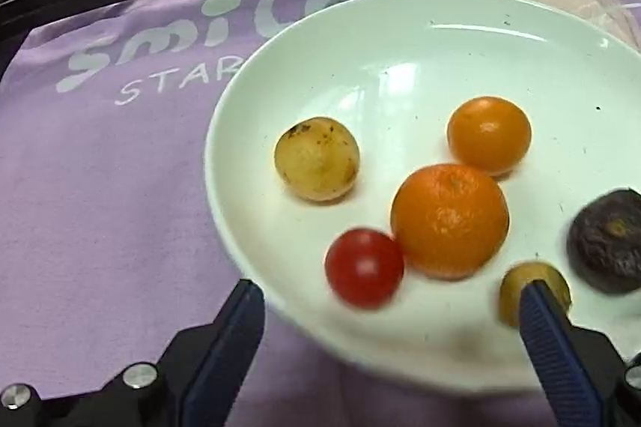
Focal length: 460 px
If a robot planned a grasp for the white oval plate located at (387, 64) assuming it was the size of the red tomato located at (362, 264), would it overestimate or underestimate the object's width? -> underestimate
A tally swapped the sizes of the two items. Which item, the white oval plate located at (387, 64) or the red tomato located at (362, 264), did it record as the large one? -> the red tomato
